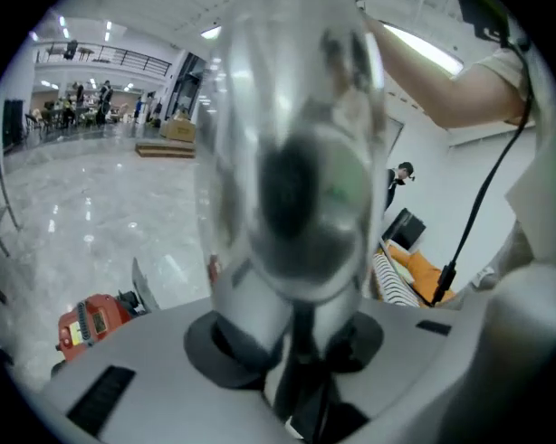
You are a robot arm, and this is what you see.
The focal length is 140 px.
Is the surface at (172, 193) more distant from the camera than 300 cm?
Answer:
no
Looking at this photo, is the surface at (369, 296) farther from the camera than the surface at (176, 127)?
Answer:
no
The surface at (393, 248): more than 340 cm from the lens or not?
Answer:
no
Along the viewing direction, how far away is the surface at (191, 157), in centimetres? Roughly is fine. Number only.
Answer:
295
